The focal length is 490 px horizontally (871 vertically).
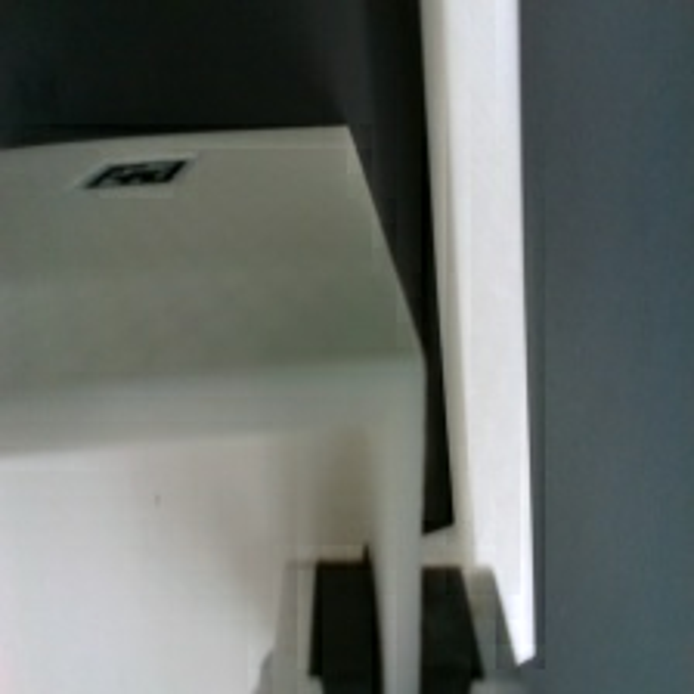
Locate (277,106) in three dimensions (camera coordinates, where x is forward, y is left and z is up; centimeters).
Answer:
(16.5, 2.5, 4.5)

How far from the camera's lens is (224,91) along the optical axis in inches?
6.40

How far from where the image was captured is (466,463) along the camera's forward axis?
0.171 meters

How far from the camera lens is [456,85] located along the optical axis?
0.141 meters

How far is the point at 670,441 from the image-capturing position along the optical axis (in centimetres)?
20.3

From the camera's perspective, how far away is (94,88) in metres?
0.159

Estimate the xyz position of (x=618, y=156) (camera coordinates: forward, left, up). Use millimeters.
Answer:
(178, -96, 38)

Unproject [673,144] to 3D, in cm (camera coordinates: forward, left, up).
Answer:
(17.9, -11.7, 4.1)

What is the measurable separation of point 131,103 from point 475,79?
0.109 metres

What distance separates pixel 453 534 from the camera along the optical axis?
19.9 centimetres

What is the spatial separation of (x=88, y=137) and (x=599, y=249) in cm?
18.2

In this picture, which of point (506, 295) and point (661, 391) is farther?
point (661, 391)

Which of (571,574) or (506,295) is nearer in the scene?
(506,295)

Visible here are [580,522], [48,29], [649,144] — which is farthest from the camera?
[580,522]

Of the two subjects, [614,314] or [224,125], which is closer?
[224,125]

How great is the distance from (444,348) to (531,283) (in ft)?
0.117

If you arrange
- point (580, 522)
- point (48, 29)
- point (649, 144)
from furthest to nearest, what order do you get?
point (580, 522)
point (649, 144)
point (48, 29)

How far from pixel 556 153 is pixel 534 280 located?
0.027 metres

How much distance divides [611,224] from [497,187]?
6.3 centimetres

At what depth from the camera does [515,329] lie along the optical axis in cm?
15.7

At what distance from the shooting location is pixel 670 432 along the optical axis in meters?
0.202

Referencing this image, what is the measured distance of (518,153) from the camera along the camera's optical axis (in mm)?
147

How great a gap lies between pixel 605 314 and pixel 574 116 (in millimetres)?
46
